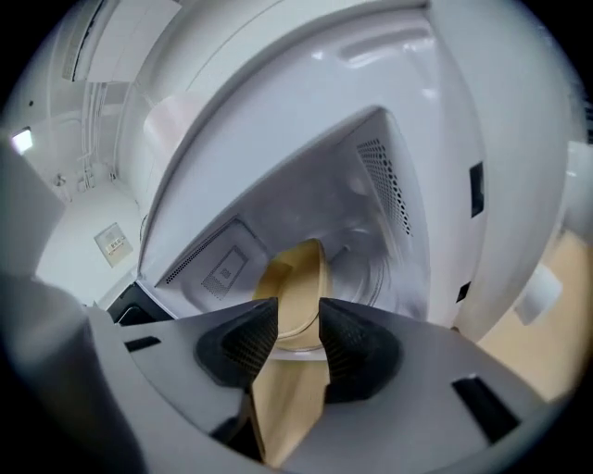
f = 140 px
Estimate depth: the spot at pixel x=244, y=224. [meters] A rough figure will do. 0.37
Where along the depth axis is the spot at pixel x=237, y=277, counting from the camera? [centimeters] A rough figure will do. 32
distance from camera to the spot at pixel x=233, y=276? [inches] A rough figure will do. 12
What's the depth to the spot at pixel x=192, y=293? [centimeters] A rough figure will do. 20
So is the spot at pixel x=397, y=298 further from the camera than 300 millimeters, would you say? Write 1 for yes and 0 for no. 0
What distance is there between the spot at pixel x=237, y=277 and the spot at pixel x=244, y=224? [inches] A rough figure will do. 6
